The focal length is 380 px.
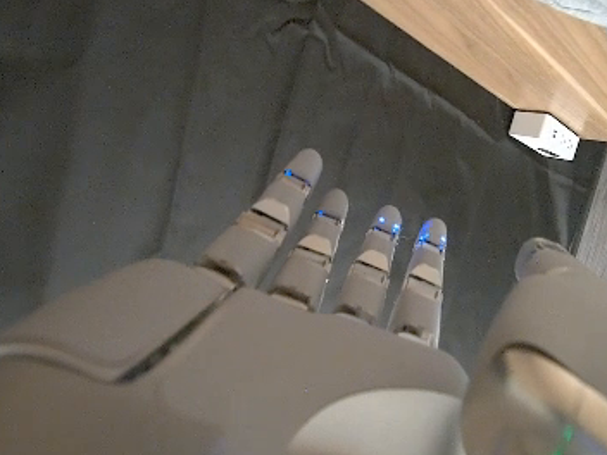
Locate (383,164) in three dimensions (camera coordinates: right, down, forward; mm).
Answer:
(120, -86, 547)

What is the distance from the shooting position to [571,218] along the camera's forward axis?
81.9 centimetres

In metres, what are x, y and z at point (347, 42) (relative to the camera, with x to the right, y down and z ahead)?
(0.059, -0.219, 0.482)

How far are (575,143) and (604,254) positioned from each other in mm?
1072

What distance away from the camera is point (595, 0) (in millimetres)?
243

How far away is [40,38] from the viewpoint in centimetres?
37.2

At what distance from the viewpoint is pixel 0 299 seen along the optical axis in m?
0.406

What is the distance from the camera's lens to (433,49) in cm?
52.9

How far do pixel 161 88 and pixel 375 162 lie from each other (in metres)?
0.274

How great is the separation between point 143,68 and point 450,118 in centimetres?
43.2

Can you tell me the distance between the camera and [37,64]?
1.232 feet

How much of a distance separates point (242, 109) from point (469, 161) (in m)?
0.404

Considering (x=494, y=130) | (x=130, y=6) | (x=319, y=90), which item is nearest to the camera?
(x=130, y=6)

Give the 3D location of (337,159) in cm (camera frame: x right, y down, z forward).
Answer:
(4.8, -8.5, 51.1)

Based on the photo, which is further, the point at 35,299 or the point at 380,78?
the point at 380,78

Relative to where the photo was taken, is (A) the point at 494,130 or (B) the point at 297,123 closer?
(B) the point at 297,123

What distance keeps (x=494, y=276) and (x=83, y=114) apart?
70.4cm

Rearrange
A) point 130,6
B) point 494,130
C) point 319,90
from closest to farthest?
point 130,6
point 319,90
point 494,130

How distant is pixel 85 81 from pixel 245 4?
0.551 feet

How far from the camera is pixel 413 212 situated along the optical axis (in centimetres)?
59.4

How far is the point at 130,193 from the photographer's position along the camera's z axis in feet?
1.391

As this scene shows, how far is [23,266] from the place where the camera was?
405mm
